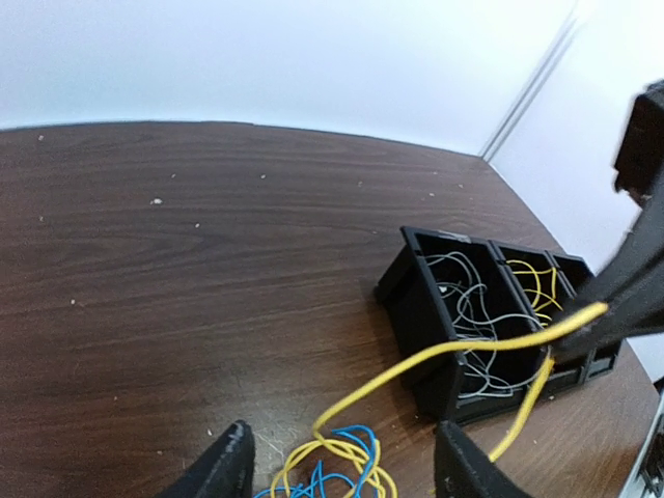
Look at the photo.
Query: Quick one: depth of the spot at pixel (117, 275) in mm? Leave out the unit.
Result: 258
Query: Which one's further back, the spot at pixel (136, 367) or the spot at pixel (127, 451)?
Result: spot at pixel (136, 367)
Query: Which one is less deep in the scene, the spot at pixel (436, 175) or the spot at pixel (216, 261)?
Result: spot at pixel (216, 261)
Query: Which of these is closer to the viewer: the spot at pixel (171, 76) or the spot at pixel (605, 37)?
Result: spot at pixel (171, 76)
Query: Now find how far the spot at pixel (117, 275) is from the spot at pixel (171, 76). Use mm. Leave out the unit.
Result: 314
